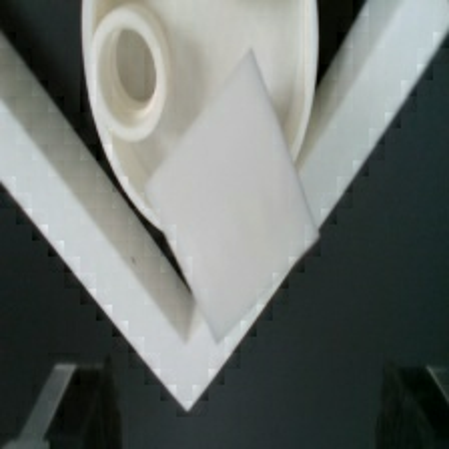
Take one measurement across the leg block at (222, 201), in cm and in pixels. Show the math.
Actual span ≈ 3.7 cm
Edge pixels: (162, 227), (293, 172)
Span in pixels = sqrt((293 - 162)^2 + (227 - 172)^2) = 142 px
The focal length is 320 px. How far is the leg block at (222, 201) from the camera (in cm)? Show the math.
Depth = focal length * actual span / span in pixels = 320 * 3.7 / 142 = 8.3 cm
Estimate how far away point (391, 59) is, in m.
0.140
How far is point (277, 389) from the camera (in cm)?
22.0
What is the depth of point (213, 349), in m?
0.175
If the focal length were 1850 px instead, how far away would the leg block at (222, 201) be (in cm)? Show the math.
Depth = focal length * actual span / span in pixels = 1850 * 3.7 / 142 = 48.2 cm
